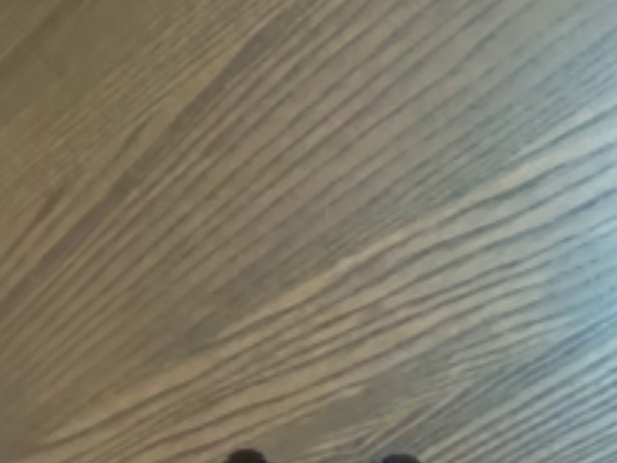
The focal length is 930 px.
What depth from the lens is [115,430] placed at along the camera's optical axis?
495mm

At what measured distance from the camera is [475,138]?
384 millimetres

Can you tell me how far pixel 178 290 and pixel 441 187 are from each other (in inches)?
6.02

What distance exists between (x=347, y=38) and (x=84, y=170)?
0.177 m

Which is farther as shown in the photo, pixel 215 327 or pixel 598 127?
pixel 215 327

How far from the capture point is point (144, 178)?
487 millimetres

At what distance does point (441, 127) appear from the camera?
0.393 m

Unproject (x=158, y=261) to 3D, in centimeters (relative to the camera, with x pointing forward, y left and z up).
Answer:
(48.0, 7.7, -1.5)

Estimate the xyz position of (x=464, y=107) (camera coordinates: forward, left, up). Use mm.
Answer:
(387, -65, 53)

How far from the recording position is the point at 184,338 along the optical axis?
1.543ft

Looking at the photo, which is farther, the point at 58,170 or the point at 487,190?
the point at 58,170

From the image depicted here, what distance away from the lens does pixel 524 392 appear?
1.223 ft

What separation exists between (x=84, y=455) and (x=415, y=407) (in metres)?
0.203

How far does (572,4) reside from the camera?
361 mm

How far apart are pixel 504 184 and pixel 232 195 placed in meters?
0.140

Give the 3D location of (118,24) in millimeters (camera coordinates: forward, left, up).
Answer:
(497, 103, 113)

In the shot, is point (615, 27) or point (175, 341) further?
point (175, 341)

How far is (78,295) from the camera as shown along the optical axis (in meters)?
0.512

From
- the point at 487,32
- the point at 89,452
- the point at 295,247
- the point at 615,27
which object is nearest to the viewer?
the point at 615,27

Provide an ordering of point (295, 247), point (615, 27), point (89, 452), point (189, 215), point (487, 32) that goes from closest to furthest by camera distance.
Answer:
point (615, 27) < point (487, 32) < point (295, 247) < point (189, 215) < point (89, 452)

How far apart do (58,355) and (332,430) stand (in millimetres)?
180

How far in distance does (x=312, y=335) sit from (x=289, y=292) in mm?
23

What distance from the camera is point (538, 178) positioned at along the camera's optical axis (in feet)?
1.212
